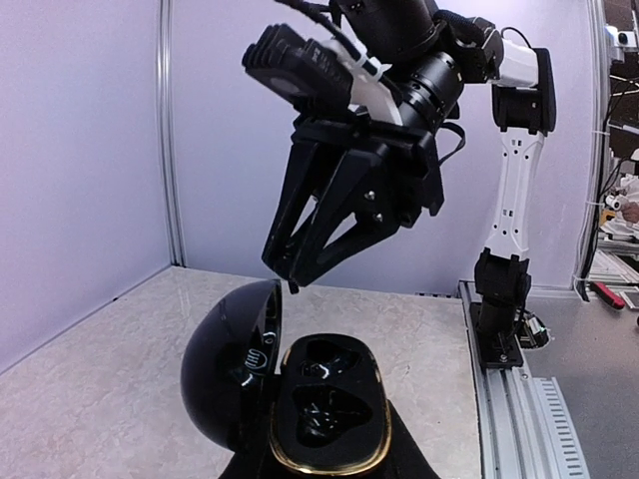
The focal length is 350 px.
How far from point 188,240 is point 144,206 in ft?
0.555

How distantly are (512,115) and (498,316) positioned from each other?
30.9cm

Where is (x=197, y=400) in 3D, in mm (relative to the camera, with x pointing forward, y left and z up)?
(81, 32, -41)

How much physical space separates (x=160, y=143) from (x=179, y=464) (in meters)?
0.767

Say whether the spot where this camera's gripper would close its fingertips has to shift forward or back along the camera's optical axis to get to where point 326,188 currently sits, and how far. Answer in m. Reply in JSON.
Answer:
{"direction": "forward", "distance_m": 0.098}

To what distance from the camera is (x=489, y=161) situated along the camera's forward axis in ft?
2.204

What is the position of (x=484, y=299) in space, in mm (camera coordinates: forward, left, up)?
(523, -265, -96)

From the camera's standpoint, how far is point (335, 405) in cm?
7.7

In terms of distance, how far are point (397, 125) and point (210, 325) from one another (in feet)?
0.504

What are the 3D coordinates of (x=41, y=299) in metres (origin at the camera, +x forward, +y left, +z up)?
(0.518, 0.532, -0.113)

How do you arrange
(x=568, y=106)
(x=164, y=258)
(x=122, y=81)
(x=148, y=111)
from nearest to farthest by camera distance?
(x=568, y=106) → (x=122, y=81) → (x=148, y=111) → (x=164, y=258)

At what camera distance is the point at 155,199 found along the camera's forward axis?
2.759 ft

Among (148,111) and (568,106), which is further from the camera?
(148,111)

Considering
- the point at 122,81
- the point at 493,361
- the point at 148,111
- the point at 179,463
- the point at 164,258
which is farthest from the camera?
the point at 164,258

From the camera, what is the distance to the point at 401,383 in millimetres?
449

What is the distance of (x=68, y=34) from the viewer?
490 millimetres

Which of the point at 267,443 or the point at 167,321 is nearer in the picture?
the point at 267,443

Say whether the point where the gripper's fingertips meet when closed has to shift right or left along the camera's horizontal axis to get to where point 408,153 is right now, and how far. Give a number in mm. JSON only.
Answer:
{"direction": "right", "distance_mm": 47}

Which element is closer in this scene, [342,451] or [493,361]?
[342,451]

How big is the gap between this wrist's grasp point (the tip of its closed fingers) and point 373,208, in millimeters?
133

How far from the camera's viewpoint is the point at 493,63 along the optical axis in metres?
0.244

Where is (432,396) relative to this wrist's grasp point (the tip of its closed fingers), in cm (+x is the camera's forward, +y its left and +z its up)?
(32.3, -14.6, -15.5)

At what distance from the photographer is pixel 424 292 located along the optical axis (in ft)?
2.598

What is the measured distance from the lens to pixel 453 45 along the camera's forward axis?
23.5 cm

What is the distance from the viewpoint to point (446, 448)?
1.085 feet

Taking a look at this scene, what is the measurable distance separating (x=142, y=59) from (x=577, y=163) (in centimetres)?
103.4

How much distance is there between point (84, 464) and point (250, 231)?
0.653 metres
